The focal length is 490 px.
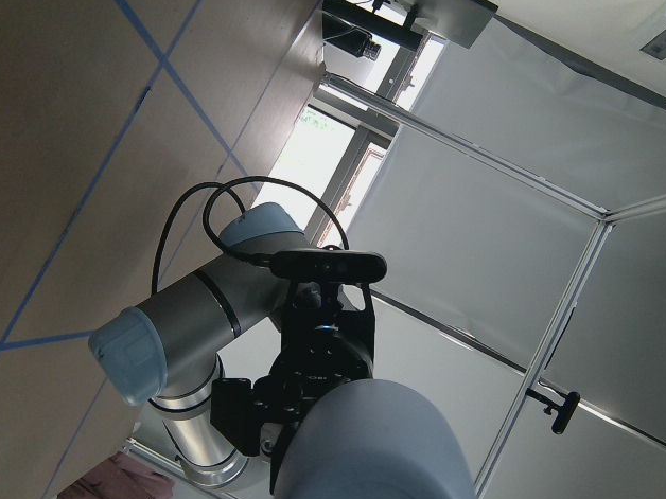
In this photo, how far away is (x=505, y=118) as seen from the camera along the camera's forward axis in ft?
9.203

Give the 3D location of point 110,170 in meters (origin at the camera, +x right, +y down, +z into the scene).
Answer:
(-0.280, -0.100, 0.620)

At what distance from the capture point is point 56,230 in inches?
22.64

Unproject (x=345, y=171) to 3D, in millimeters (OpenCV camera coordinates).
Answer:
(72, -461, 2893)

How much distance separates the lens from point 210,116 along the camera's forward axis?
828 mm

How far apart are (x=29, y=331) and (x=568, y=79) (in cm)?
300.4

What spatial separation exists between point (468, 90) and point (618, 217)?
1.692 m

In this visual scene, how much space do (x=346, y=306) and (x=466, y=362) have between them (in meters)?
2.380

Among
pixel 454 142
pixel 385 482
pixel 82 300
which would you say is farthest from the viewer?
pixel 454 142

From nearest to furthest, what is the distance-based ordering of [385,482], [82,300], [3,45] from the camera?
[385,482], [3,45], [82,300]

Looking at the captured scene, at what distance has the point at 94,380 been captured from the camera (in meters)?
0.911

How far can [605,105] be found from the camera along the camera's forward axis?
2820 millimetres

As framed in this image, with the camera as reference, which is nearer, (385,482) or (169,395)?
(385,482)

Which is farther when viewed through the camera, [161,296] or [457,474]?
[161,296]

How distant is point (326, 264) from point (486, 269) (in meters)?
2.458

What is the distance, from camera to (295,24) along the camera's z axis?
0.995 metres

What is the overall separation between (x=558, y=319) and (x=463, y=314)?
132.8 cm

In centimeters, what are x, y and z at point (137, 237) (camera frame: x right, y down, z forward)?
(-31.5, -1.9, 79.1)

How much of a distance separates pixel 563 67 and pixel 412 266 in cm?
145.6

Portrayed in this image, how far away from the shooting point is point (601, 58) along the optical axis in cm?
275.8

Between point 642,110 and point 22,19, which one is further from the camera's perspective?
point 642,110

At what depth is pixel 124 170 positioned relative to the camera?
654mm

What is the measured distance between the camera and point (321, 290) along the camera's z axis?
1.285ft
